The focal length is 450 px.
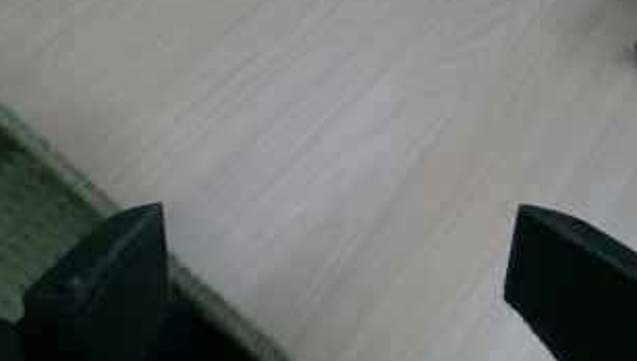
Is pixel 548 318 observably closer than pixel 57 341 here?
No

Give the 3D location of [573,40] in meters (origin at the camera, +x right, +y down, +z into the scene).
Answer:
(0.200, -0.110, 0.366)

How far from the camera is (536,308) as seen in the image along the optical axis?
0.288 feet

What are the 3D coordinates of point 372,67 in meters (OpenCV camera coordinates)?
(0.040, -0.084, 0.343)

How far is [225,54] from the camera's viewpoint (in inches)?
13.49

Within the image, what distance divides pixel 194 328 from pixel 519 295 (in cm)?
19.3

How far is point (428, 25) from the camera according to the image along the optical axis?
36.6 centimetres

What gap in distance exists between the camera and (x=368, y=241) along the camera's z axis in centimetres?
27.8

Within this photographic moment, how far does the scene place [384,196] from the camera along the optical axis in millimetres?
293

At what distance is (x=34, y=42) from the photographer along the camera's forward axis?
342mm

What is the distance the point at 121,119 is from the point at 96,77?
0.045m

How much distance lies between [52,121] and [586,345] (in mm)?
337

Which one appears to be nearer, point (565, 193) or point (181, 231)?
point (181, 231)

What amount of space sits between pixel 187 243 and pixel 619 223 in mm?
274

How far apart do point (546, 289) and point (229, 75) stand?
0.945 feet

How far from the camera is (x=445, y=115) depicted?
32.5 cm

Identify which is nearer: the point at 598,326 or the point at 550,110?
the point at 598,326

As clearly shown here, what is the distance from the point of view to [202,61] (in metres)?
0.339

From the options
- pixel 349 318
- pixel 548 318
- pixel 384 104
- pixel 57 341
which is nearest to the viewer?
pixel 57 341

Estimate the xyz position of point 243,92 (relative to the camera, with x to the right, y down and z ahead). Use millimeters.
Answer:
(-55, -64, 327)

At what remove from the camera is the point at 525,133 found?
322 mm

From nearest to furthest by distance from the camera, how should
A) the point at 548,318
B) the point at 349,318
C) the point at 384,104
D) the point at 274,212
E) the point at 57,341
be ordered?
the point at 57,341 < the point at 548,318 < the point at 349,318 < the point at 274,212 < the point at 384,104

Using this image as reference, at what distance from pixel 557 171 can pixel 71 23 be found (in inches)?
14.92
